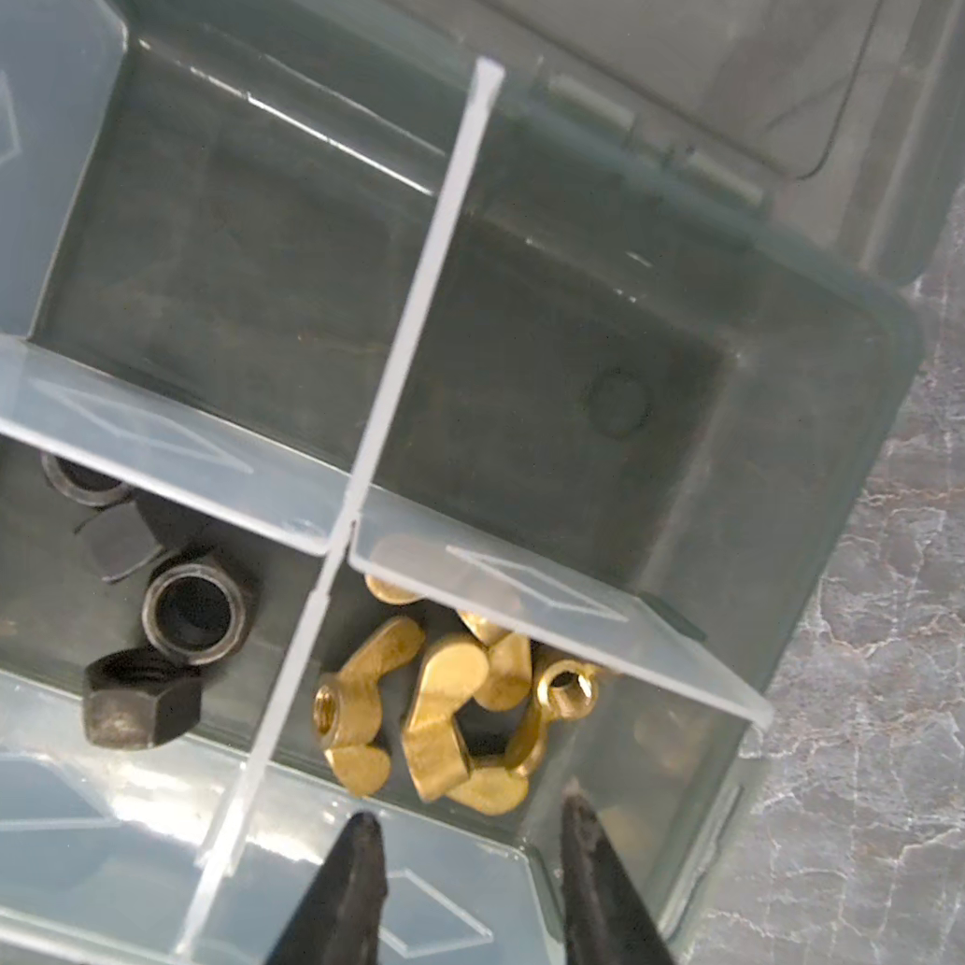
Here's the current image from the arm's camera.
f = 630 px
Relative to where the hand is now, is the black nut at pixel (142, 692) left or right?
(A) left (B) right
A
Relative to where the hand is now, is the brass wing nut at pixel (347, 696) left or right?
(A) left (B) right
A
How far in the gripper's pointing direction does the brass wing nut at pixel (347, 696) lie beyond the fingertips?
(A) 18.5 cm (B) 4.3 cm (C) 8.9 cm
B
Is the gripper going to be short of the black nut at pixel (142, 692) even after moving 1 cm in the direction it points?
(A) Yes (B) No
A
